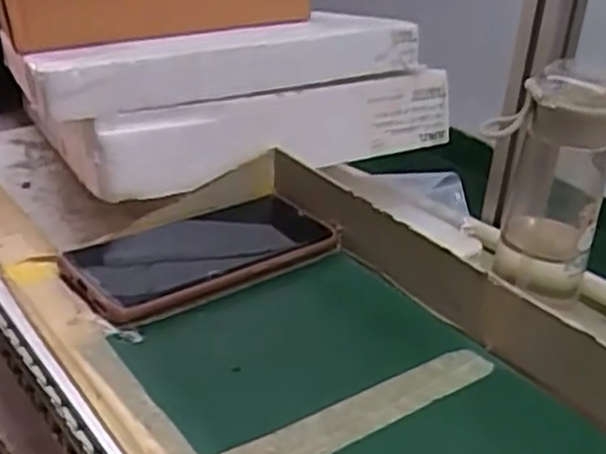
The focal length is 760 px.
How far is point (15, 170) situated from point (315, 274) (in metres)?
0.426

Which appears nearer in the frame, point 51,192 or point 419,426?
point 419,426

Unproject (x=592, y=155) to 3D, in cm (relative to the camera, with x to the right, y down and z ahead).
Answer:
(21.4, -5.3, 55.2)

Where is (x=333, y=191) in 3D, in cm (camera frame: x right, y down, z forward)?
(2.1, -2.5, 51.9)

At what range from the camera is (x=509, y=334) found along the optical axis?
0.406 metres

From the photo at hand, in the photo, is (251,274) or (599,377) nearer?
(599,377)

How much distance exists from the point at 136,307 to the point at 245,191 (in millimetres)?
148

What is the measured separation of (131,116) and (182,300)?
15.9cm

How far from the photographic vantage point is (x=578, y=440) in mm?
362

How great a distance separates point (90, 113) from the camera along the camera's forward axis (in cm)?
52.2

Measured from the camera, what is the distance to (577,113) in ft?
1.760

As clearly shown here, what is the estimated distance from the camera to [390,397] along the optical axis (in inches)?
14.94

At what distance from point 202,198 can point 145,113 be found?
0.070 meters

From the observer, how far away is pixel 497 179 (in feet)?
2.273

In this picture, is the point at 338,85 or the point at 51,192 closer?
the point at 338,85

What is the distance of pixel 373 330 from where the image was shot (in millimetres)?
471

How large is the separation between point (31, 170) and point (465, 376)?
0.543 meters

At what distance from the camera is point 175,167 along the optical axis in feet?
1.876

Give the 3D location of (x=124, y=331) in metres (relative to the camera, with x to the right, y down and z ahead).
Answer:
(-0.096, 0.056, 0.410)

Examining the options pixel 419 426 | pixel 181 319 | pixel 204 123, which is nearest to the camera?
pixel 419 426

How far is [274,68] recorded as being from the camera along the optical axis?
54.5cm

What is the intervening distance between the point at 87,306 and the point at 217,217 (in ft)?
0.462

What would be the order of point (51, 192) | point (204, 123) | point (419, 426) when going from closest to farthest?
point (419, 426)
point (204, 123)
point (51, 192)
